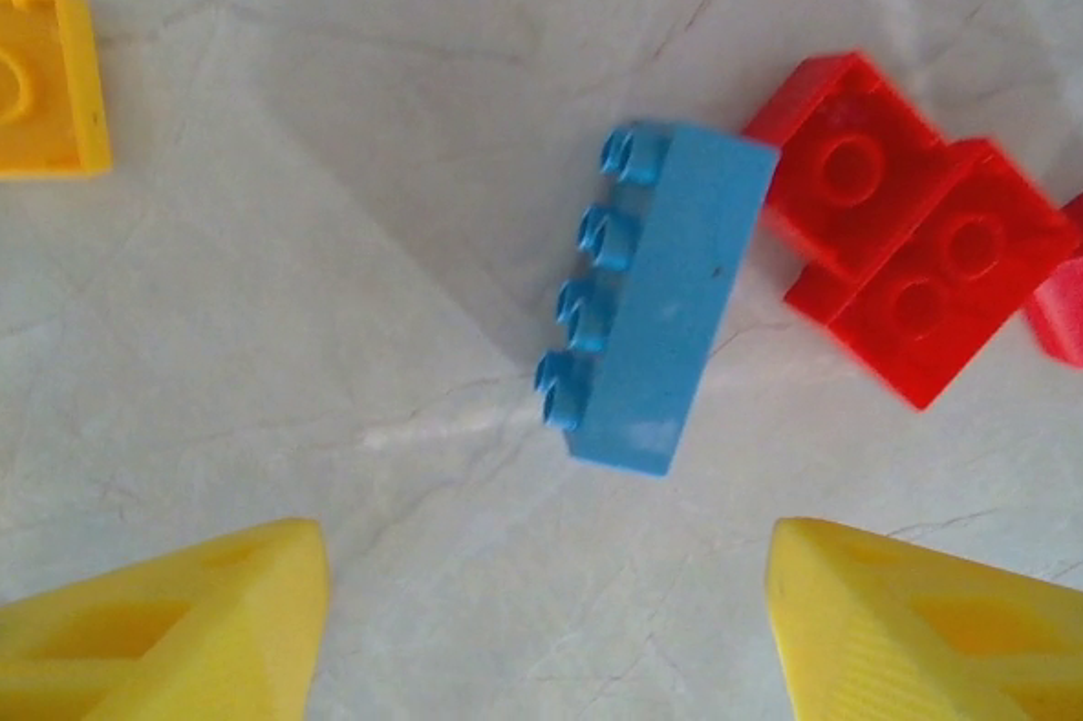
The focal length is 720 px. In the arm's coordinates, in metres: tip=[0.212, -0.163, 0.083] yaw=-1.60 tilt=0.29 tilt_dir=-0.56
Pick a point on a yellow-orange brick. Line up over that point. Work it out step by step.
Yellow-orange brick: pixel (32, 81)
Spot straight below the gripper: (498, 380)
Offset right in the picture ≈ -0.081 m
Offset up in the picture ≈ 0.063 m
Picture right, in the arm's axes = (cos(yaw), sin(yaw)) = (cos(-1.60), sin(-1.60)) = (-0.029, -1.000)
Picture up, in the arm's axes = (-sin(yaw), cos(yaw)) = (1.000, -0.029)
Move = offset right * picture right + offset up * picture up = -0.081 * (-0.029, -1.000) + 0.063 * (1.000, -0.029) = (0.065, 0.079) m
Goal = tip + move = (0.212, -0.163) + (0.065, 0.079) = (0.277, -0.084) m
Distance to move = sqrt(0.065^2 + 0.079^2) = 0.102 m
Lined up already (within 0.02 m)? 0.102 >= 0.02, so no
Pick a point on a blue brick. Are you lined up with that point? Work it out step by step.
Blue brick: pixel (659, 295)
Spot straight below the gripper: (498, 380)
Offset right in the picture ≈ 0.025 m
Offset up in the picture ≈ 0.026 m
Picture right, in the arm's axes = (cos(yaw), sin(yaw)) = (cos(-1.60), sin(-1.60)) = (-0.029, -1.000)
Picture up, in the arm's axes = (-sin(yaw), cos(yaw)) = (1.000, -0.029)
Move = offset right * picture right + offset up * picture up = 0.025 * (-0.029, -1.000) + 0.026 * (1.000, -0.029) = (0.025, -0.026) m
Goal = tip + move = (0.212, -0.163) + (0.025, -0.026) = (0.237, -0.189) m
Distance to move = sqrt(0.025^2 + (-0.026)^2) = 0.036 m
Lined up (within 0.02 m)? 0.036 >= 0.02, so no
